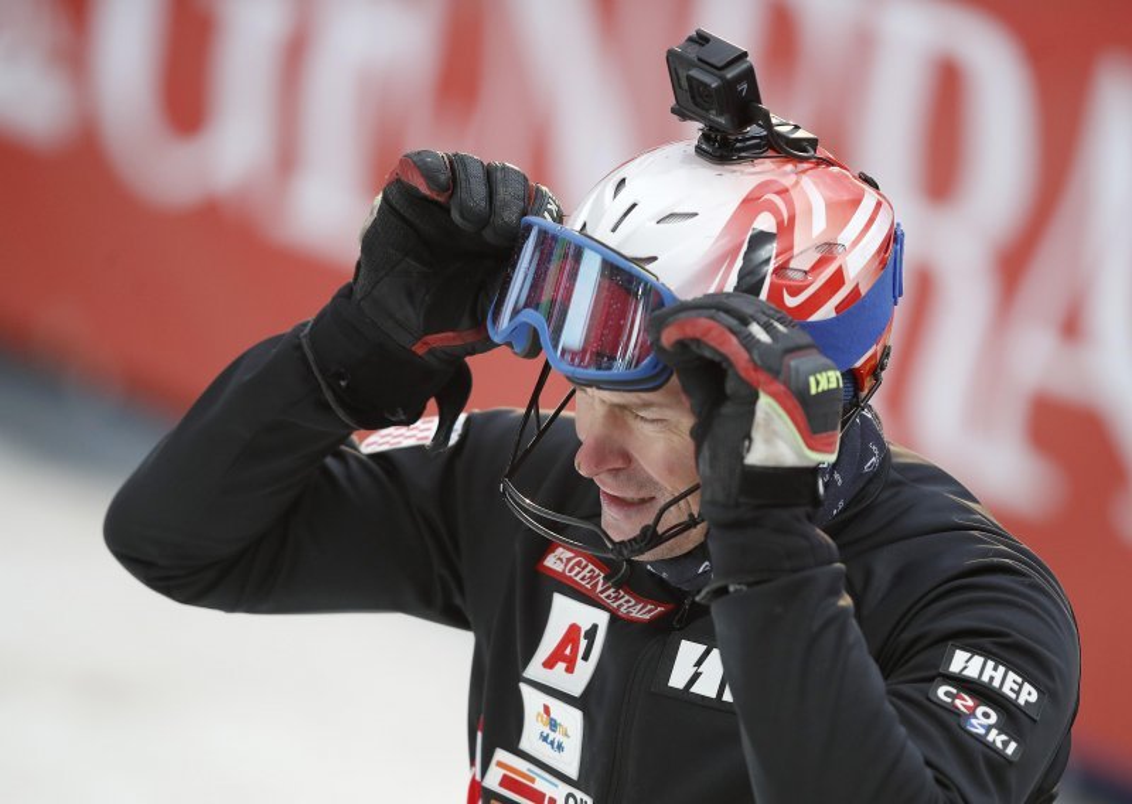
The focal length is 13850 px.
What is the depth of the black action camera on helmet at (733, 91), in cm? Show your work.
Edge pixels: (696, 29), (804, 159)
True span: about 12.2 cm
Apparent span = sqrt((804 - 696)^2 + (159 - 29)^2) = 169 px
Distance = focal length * true span / apparent span = 13850 * 12.2 / 169 = 999.8 cm
